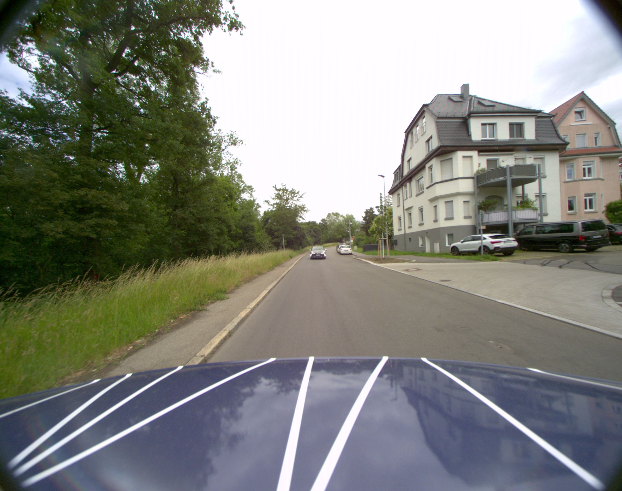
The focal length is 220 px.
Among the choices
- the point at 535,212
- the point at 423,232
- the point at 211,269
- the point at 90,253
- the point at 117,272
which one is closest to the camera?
the point at 211,269

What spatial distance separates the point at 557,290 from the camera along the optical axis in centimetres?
644

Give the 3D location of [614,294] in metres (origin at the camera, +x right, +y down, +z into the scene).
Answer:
(7.92, 1.23, 5.73)

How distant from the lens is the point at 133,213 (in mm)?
10144

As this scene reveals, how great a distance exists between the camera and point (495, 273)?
9.60 m

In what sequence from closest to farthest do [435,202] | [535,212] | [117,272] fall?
[117,272] < [535,212] < [435,202]

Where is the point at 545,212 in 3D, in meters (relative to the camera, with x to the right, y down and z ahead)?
(20.70, -3.10, 19.35)

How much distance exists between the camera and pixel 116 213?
8776 mm

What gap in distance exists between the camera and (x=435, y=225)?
2066cm

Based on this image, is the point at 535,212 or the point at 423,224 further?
the point at 423,224

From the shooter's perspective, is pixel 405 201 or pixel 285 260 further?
pixel 405 201

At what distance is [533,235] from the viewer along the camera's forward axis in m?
15.2

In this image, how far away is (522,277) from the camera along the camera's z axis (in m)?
8.45

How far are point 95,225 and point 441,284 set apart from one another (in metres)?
13.2

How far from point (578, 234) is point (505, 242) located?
11.4ft

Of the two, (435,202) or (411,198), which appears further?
(411,198)

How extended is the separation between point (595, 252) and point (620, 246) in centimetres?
344

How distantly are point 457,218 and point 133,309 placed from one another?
21.9 m

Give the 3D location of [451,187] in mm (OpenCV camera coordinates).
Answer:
(11956, -5179, 18742)

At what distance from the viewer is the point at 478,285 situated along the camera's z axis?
758 cm

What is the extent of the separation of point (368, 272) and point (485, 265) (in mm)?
6176

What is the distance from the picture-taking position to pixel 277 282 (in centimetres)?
949

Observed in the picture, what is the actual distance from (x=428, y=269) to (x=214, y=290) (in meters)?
10.5
